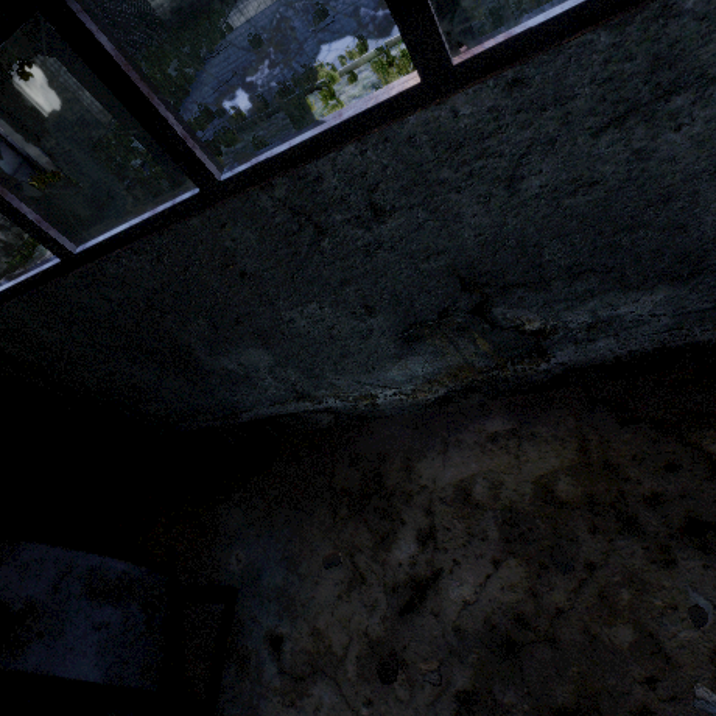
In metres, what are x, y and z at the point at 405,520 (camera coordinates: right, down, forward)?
(0.35, 1.24, 4.06)

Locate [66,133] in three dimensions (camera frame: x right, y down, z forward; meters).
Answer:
(-10.65, -8.21, 16.55)

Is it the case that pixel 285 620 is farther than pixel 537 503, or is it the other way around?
pixel 285 620

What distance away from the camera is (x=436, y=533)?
3903 mm

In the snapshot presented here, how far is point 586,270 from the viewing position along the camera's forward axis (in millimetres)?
2974

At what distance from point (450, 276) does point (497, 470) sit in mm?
1652

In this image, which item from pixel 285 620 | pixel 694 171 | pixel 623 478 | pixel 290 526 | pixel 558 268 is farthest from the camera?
pixel 290 526

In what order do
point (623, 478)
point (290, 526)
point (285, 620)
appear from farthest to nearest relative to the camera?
point (290, 526) > point (285, 620) > point (623, 478)

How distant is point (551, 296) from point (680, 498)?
57.3 inches

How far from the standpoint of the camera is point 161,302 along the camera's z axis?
136 inches

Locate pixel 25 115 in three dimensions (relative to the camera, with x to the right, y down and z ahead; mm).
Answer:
(-11809, -8599, 15929)

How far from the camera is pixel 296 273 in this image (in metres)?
3.13

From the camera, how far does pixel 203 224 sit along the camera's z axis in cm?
283

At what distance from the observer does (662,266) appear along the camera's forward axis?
2.92 m

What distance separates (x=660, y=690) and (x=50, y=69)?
22.3 meters

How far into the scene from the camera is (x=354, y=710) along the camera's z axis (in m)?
3.55

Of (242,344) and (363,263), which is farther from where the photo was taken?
(242,344)

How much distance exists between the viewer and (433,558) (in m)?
3.82

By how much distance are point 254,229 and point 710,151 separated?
2.26 metres

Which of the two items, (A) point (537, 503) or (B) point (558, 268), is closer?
(B) point (558, 268)

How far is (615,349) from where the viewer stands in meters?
3.58

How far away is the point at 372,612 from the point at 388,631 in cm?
17

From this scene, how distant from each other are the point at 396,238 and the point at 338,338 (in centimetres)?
106
